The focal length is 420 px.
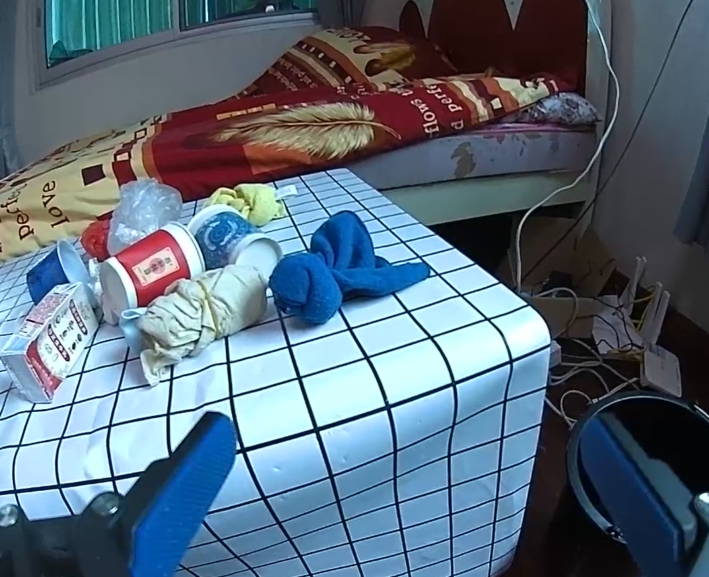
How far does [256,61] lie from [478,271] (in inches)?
80.03

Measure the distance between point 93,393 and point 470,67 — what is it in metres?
1.572

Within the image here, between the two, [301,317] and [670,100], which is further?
[670,100]

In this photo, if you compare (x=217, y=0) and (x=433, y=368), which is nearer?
(x=433, y=368)

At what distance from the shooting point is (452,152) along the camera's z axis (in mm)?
828

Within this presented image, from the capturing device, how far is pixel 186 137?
2.332 ft

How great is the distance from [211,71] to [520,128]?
5.511ft

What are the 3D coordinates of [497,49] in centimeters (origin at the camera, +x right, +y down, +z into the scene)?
(47.1, -83.5, 119.4)

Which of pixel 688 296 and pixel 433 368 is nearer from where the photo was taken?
pixel 433 368

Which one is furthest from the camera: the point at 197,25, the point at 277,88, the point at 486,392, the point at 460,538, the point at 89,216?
the point at 197,25

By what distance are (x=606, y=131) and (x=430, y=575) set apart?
3.635ft

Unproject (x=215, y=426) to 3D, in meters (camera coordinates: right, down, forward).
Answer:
(-0.041, 0.039, 0.109)

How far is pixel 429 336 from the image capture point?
28.1 cm

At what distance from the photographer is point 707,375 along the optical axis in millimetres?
706

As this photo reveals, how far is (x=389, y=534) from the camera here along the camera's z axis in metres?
0.314

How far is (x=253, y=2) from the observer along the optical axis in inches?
75.92

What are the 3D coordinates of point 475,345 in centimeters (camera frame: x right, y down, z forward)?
(8.1, 3.9, 26.8)

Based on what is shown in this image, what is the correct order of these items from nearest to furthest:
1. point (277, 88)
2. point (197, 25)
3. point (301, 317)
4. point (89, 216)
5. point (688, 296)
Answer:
point (301, 317), point (89, 216), point (688, 296), point (277, 88), point (197, 25)

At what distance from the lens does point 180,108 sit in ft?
6.118

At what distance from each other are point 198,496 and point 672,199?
3.624ft

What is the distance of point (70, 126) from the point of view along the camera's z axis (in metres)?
1.689

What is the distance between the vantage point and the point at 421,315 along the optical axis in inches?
12.02

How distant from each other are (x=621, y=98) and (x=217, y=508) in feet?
3.933
